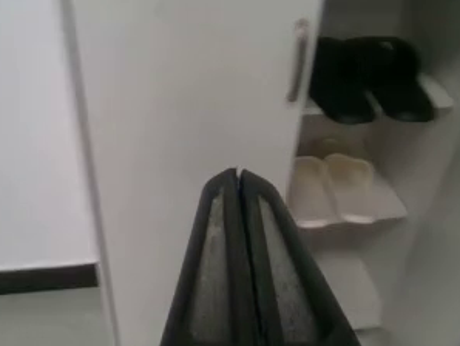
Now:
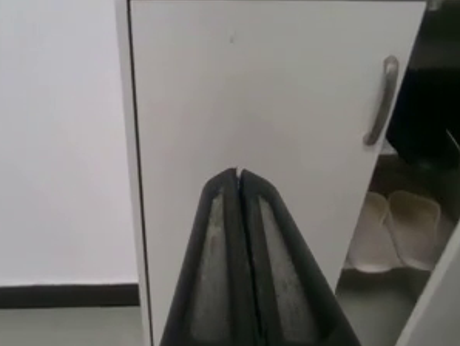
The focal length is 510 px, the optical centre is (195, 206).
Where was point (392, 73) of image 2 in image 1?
[304, 35]
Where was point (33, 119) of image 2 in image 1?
out of view
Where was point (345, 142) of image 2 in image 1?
[270, 100]
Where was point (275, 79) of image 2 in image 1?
[202, 43]
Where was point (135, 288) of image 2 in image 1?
[92, 268]
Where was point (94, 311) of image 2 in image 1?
[58, 294]
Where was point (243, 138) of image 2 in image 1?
[178, 99]
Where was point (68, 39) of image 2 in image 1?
[15, 24]
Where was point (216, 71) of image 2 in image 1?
[148, 37]
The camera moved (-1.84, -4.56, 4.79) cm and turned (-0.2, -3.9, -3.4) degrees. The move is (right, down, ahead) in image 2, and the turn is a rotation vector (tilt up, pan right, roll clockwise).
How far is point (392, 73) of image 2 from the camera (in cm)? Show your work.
In image 1: (304, 35)
Lens distortion: small
With the camera's turn undone = (304, 35) rotated by (0.2, 3.9, 3.4) degrees = (351, 38)
Shift in x = 351 - 392 = -41 px
Pixels from centre = 351 - 195 = 156 px
Depth = (focal length * move right - pixels from centre * move ahead) / shift = (510 * (-1.84) - 156 * 4.79) / (-41) = (-938.4 - 747.24) / (-41) = -1685.64 / (-41) = 41.1 cm
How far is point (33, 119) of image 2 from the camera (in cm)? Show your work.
In image 1: out of view, so can't triangulate
Estimated depth ≈ 71.5 cm
